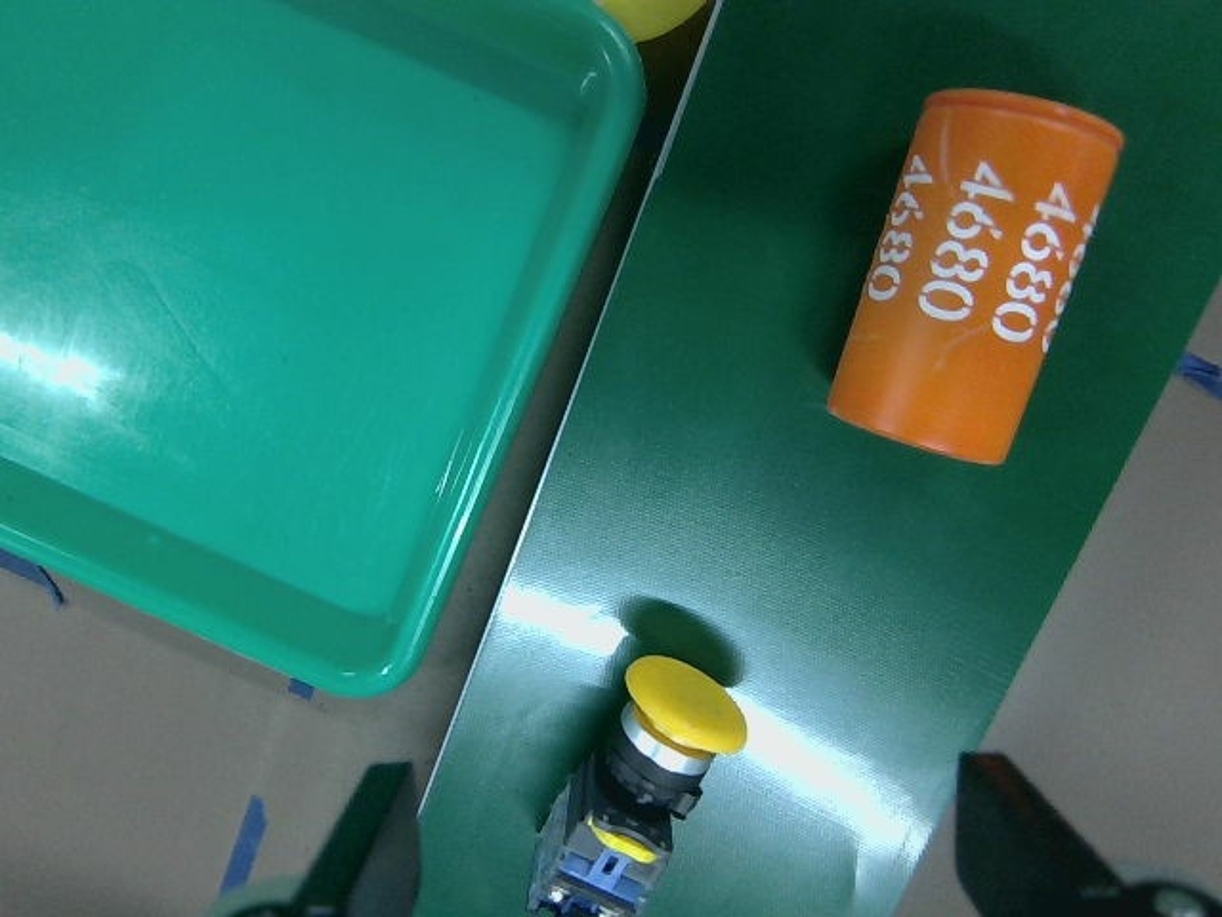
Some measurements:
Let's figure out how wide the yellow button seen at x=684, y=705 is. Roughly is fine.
23 mm
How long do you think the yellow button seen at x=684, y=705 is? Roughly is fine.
38 mm
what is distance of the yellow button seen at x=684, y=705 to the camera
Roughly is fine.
251 mm
